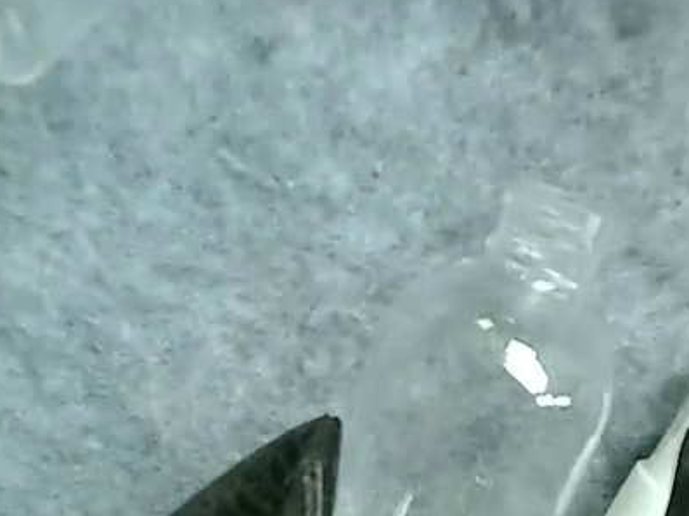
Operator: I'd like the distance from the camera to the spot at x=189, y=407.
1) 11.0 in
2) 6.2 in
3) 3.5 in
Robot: 2
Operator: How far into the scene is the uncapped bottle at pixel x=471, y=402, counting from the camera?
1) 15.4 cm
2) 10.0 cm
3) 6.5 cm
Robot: 1
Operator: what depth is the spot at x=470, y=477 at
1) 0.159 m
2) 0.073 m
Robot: 1
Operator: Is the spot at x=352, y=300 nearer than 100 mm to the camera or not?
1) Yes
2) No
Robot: 2
